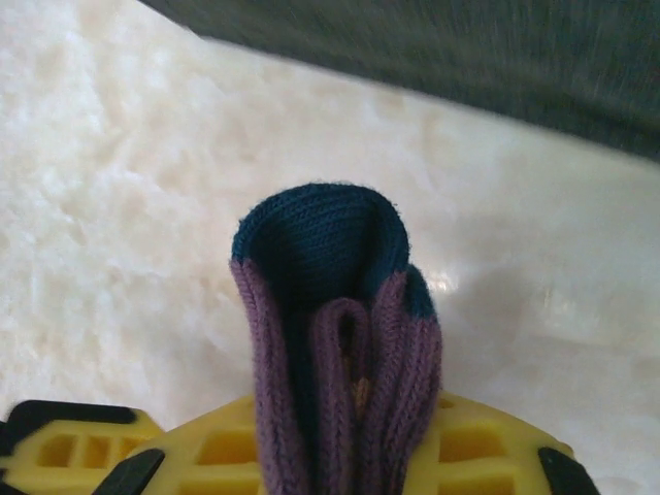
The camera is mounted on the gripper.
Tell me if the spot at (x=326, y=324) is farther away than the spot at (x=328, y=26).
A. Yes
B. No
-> B
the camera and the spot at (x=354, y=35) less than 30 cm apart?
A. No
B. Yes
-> B
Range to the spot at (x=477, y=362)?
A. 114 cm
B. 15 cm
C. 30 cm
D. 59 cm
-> B
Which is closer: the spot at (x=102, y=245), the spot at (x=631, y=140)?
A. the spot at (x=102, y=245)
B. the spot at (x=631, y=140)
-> B
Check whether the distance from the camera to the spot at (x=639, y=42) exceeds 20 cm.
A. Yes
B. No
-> B
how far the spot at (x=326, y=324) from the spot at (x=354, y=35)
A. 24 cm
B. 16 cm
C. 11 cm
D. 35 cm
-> C
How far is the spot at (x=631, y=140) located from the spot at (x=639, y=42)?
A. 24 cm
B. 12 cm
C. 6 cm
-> C
